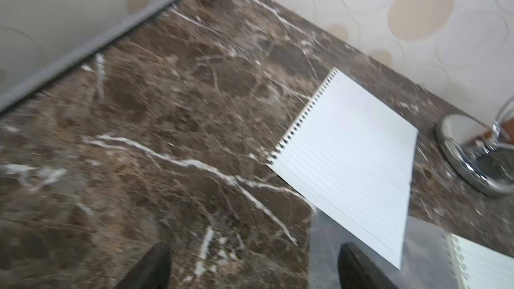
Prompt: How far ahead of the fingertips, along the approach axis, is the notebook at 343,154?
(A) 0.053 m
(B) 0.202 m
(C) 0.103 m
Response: B

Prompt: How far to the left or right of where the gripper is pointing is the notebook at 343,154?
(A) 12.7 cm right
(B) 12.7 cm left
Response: A

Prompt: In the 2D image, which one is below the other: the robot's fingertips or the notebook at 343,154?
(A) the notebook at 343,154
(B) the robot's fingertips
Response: B

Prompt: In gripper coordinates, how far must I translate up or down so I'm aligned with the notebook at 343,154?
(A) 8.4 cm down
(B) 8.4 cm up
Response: A

